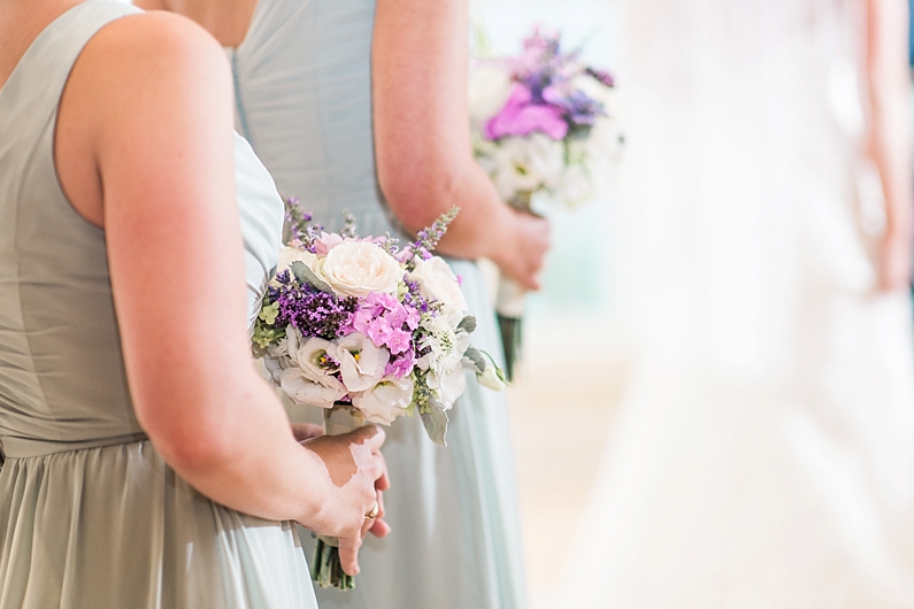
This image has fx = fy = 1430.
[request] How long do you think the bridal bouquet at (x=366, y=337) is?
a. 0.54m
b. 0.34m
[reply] b.
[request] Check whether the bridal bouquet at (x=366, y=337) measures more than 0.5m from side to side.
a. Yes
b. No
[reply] b.
